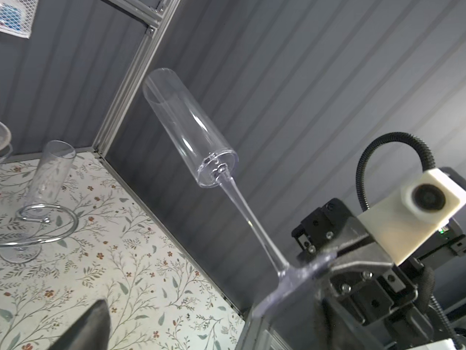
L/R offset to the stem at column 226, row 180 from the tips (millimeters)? 14 to the right
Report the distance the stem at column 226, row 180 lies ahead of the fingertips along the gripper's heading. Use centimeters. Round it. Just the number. 13
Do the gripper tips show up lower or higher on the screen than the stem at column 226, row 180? lower
